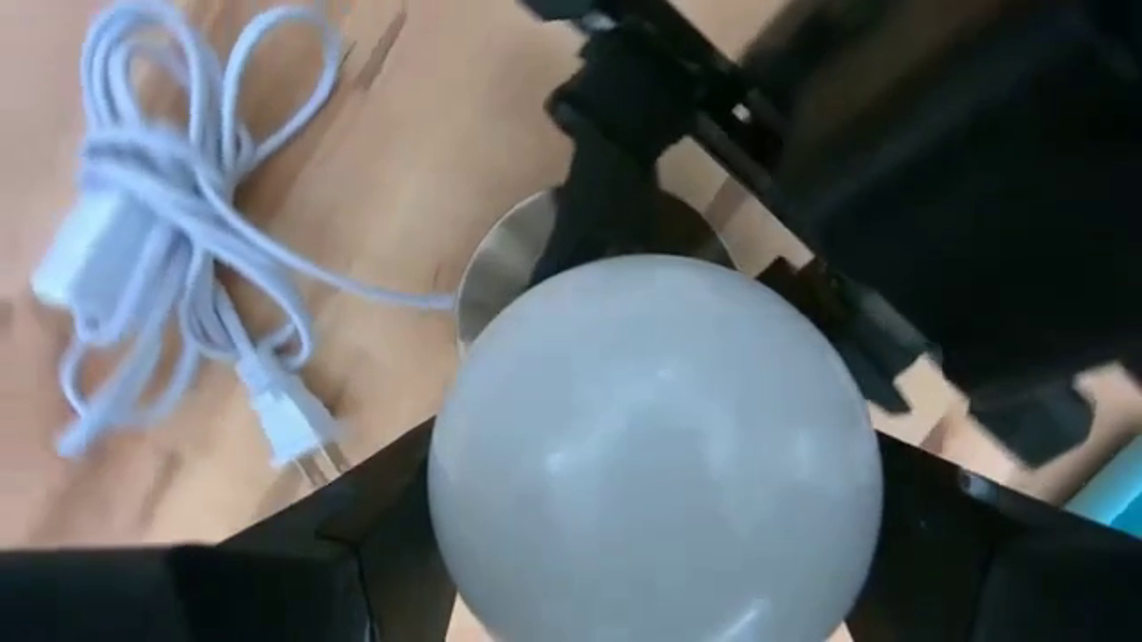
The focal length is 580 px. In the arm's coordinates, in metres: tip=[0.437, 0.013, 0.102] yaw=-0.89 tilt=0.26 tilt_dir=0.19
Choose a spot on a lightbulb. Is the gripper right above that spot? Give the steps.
Lightbulb: pixel (655, 457)
Going straight down, the gripper lands at: (631, 423)
Gap right in the image ≈ -0.007 m, ignoring height (the point only appears right of the landing spot because of the viewpoint)
Gap up in the image ≈ 0.008 m, ignoring height (the point only appears below the landing spot because of the viewpoint)
Image right, in the arm's axes = (cos(yaw), sin(yaw)) = (cos(-0.89), sin(-0.89)) = (0.629, -0.777)
Image up, in the arm's axes = (-sin(yaw), cos(yaw)) = (0.777, 0.629)
Move = gap right × image right + gap up × image up = -0.007 × (0.629, -0.777) + 0.008 × (0.777, 0.629) = (0.002, 0.010) m
Target = tip + move = (0.437, 0.013) + (0.002, 0.010) = (0.439, 0.023) m
Length of the move = √(0.002² + 0.010²) = 0.010 m
Lined up (within 0.02 m)? 0.010 < 0.02, so yes
